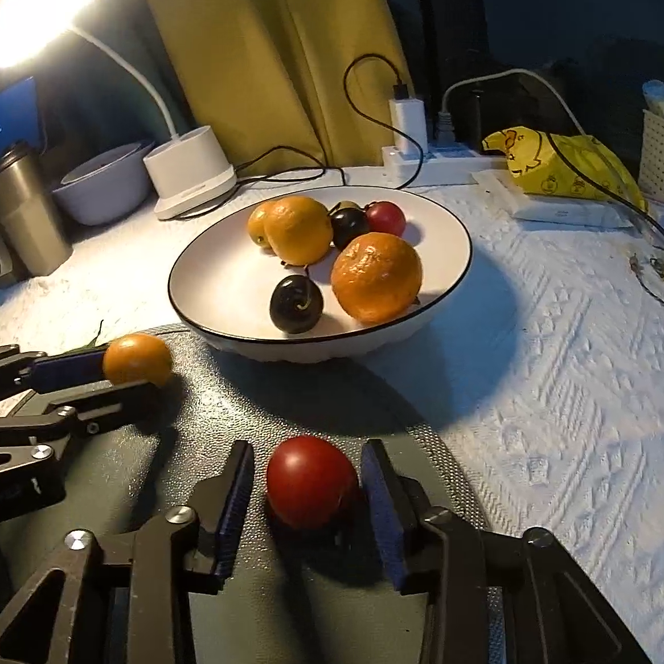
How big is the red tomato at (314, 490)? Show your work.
Physical size ≈ 2.9 cm
Endpoints: (274, 450), (338, 514)
Size in the image = √((338 - 274)² + (514 - 450)²) = 91 px
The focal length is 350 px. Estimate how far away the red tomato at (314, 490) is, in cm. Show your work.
Depth = focal length × physical size / size in the image = 350 × 2.9 / 91 = 11.2 cm
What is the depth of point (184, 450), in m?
0.148
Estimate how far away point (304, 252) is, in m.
0.199
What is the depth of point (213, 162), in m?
0.359
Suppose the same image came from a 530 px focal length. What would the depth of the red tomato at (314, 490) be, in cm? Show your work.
Depth = focal length × physical size / size in the image = 530 × 2.9 / 91 = 16.9 cm
